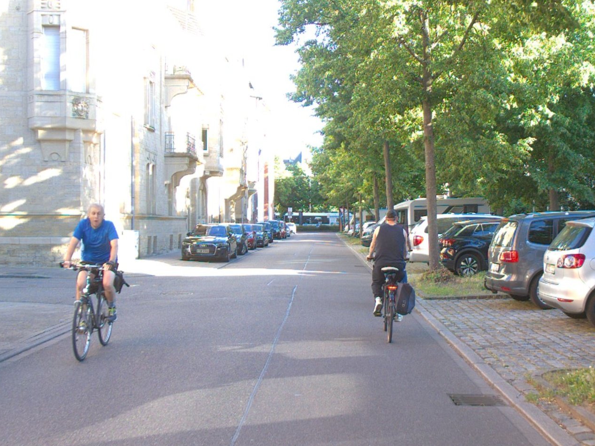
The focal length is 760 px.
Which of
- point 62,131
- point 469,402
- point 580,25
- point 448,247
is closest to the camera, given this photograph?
point 469,402

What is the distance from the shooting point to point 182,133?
40.8 m

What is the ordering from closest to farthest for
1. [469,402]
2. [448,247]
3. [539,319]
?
[469,402], [539,319], [448,247]

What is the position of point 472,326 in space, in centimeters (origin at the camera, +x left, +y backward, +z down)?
(-259, -1119, 146)

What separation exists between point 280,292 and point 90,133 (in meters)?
11.9

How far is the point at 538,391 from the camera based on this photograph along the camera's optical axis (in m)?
6.84

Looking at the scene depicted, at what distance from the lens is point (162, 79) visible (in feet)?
117

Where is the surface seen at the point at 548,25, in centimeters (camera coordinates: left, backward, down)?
(-268, -803, -201)

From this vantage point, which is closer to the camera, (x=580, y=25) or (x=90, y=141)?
(x=580, y=25)

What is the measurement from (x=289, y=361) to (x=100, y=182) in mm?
19845

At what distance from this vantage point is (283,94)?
32.3m

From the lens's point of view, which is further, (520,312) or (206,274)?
(206,274)

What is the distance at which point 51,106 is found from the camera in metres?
24.6

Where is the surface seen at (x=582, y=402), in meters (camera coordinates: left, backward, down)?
(-2.35, -6.20, 1.42)

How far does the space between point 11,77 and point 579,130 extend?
63.4ft

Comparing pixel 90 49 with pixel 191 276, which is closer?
pixel 191 276

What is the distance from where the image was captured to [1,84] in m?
24.9

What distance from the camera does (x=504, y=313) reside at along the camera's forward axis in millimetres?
12607

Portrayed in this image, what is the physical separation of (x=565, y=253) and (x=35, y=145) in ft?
62.1

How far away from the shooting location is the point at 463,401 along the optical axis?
267 inches

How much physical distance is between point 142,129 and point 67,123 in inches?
297

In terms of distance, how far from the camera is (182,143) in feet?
134

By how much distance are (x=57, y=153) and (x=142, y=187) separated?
700cm
